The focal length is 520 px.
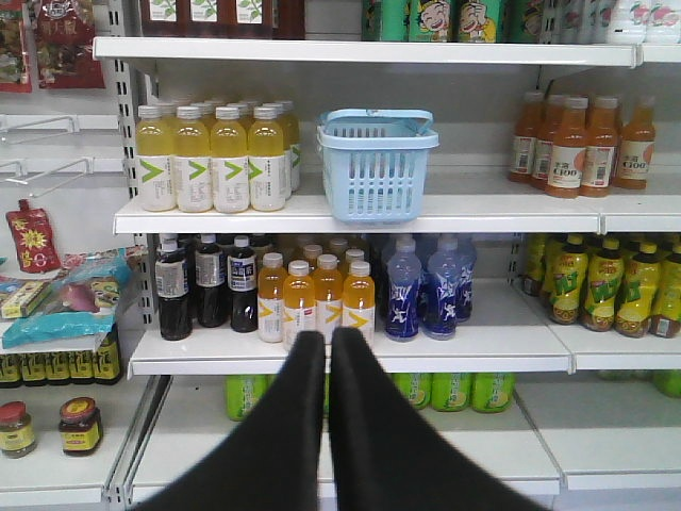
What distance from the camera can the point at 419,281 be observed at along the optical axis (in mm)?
1092

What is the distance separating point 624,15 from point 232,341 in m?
0.96

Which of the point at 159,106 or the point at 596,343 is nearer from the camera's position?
the point at 159,106

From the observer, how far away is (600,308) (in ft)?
3.73

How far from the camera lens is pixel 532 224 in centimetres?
96.9

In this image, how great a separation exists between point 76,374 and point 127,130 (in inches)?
25.26

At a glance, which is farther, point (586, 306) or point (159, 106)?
point (586, 306)

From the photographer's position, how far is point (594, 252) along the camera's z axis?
1.13 m

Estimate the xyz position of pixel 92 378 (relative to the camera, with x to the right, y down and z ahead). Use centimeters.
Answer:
(-60.5, 37.1, 136.3)

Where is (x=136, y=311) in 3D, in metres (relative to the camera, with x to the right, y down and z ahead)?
(-0.496, 0.201, 1.373)

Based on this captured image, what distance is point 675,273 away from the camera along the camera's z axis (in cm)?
108.8

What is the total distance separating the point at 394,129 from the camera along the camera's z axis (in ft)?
3.17

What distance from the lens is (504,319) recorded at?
1208 mm

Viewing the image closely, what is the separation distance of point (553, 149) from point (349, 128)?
438mm

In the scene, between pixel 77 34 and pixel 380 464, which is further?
pixel 77 34

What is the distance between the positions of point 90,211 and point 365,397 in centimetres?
132.4

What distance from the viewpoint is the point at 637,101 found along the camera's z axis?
1.11 m

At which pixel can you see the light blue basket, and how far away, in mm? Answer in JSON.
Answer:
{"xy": [378, 165], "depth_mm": 861}
